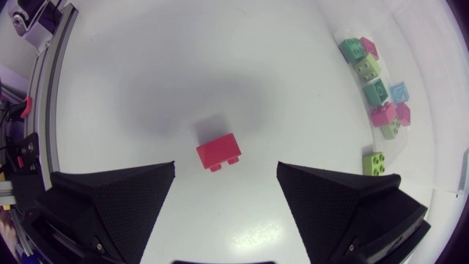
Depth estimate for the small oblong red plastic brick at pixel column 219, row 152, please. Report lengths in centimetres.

12.9 centimetres

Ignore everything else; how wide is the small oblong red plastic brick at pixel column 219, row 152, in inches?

0.8 inches

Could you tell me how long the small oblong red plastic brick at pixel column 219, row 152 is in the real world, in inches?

1.3 inches

